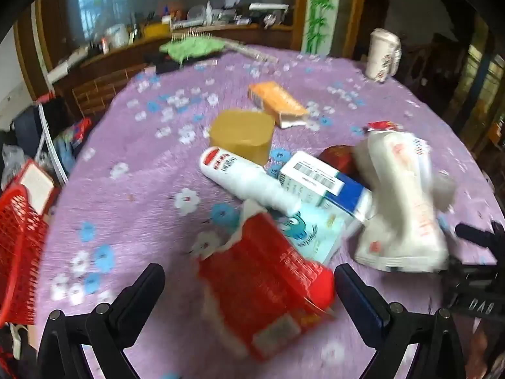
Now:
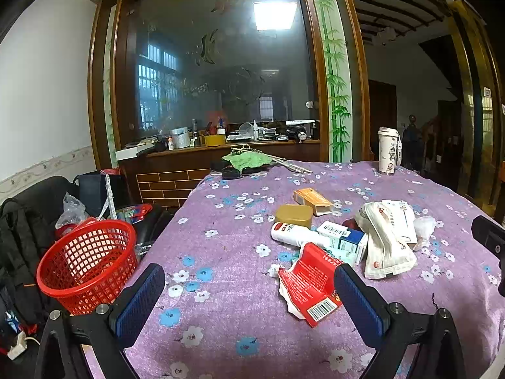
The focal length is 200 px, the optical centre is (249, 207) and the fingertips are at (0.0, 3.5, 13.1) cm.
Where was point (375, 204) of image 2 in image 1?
[387, 138]
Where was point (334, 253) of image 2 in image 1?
[306, 218]
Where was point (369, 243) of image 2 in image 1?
[372, 210]
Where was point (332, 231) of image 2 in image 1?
[309, 178]
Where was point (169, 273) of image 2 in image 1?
[67, 260]
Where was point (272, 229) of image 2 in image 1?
[201, 162]
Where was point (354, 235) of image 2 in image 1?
[349, 191]
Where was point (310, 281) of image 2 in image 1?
[259, 277]
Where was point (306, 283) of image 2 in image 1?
[253, 281]
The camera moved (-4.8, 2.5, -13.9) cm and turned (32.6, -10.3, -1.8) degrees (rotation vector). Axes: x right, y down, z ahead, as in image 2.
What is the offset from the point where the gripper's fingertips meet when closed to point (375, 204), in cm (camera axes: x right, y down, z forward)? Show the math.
Same point in image 1: (387, 138)
Lens distortion: noticeable, but triangulation still works here
Corrected for the turn = (387, 138) rotated by (-32.6, 10.3, 1.8) degrees = (444, 260)
Disparity in x = 444 - 375 = 69 px
Pixels from centre = 444 - 249 = 195 px
Depth = (focal length * move right - pixels from centre * move ahead) / disparity = (200 * (-4.8) - 195 * (-13.9)) / 69 = (-960 - (-2710.5)) / 69 = 1750.5 / 69 = 25.4 cm
Right of the camera: about 18.6 cm
Down from the camera: about -0.4 cm
Offset = (right, down, depth) - fingertips = (18.6, -0.4, 25.4) - (0.0, 3.5, 13.1) = (18.6, -3.9, 12.3) cm
If I closed now, would that point be between the fingertips? no
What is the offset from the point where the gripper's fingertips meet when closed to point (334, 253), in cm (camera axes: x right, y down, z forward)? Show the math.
Same point in image 1: (306, 218)
Lens distortion: small
Corrected for the turn = (306, 218) rotated by (-32.6, 10.3, 1.8) degrees = (366, 362)
Disparity in y = 362 - 253 = 109 px
Pixels from centre = 362 - 207 = 155 px
Depth = (focal length * move down - pixels from centre * move ahead) / disparity = (200 * 2.5 - 155 * (-13.9)) / 109 = (500 - (-2154.5)) / 109 = 2654.5 / 109 = 24.4 cm
Right of the camera: about 11.3 cm
Down from the camera: about 6.1 cm
Offset = (right, down, depth) - fingertips = (11.3, 6.1, 24.4) - (0.0, 3.5, 13.1) = (11.3, 2.6, 11.3) cm
If I closed now, would that point be between the fingertips? no
